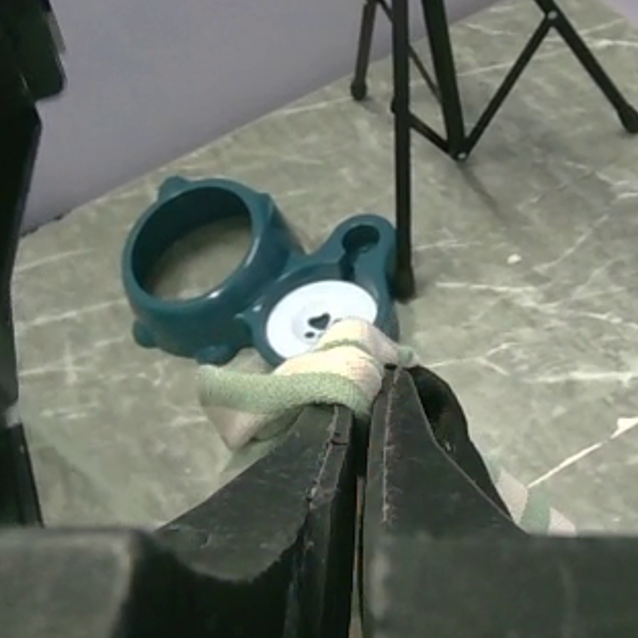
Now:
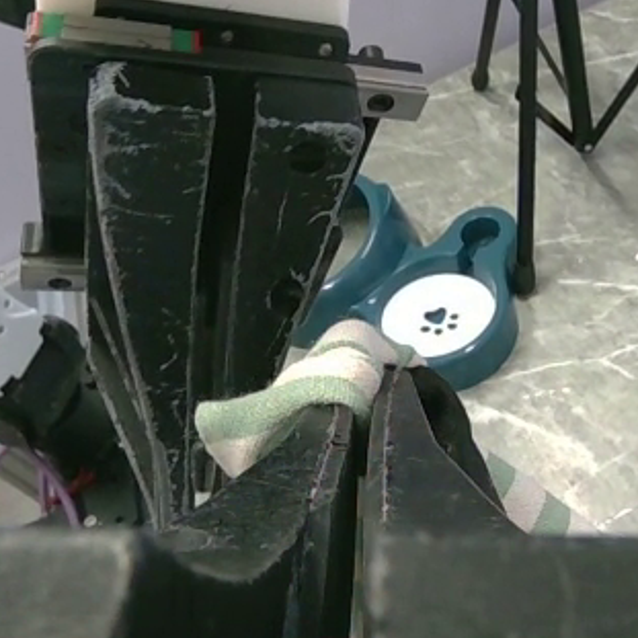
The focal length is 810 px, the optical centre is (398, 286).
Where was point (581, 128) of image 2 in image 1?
[455, 136]
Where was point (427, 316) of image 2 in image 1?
[311, 322]
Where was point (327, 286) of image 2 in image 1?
[213, 294]
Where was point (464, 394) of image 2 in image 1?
hidden
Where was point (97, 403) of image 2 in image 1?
out of view
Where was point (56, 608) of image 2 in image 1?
on the gripper
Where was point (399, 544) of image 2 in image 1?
on the gripper
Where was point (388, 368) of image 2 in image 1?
on the gripper
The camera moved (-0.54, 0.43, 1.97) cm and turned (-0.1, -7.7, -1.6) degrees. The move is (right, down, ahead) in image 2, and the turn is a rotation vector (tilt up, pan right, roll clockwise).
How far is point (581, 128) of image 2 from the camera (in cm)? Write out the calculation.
Same point in image 1: (455, 136)
Lens distortion: small
Corrected for the turn = (455, 136) rotated by (0.1, 7.7, 1.6) degrees = (570, 135)
Shift in x = 570 - 581 = -11 px
Pixels from centre = 570 - 398 = 172 px
Depth = (focal length * move right - pixels from centre * move ahead) / shift = (810 * (-0.54) - 172 * 1.97) / (-11) = (-437.4 - 338.84) / (-11) = -776.24 / (-11) = 70.6 cm
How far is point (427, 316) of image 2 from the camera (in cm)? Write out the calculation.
Same point in image 1: (311, 322)
Lens distortion: small
Corrected for the turn = (311, 322) rotated by (0.1, 7.7, 1.6) degrees = (419, 319)
Shift in x = 419 - 427 = -8 px, too small to triangulate
Estimated depth ≈ 64.7 cm
